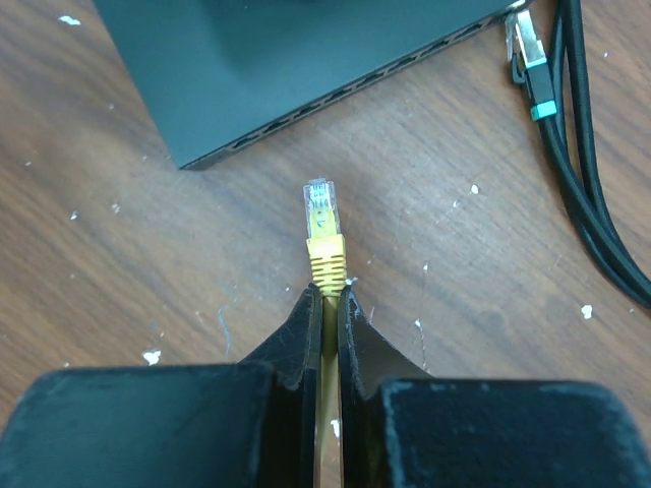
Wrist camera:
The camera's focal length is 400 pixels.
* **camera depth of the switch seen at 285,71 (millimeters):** 156
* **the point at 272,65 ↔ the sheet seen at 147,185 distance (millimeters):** Not in view
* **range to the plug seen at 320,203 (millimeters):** 145
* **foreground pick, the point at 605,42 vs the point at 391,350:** point at 391,350
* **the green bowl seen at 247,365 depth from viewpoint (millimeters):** Not in view
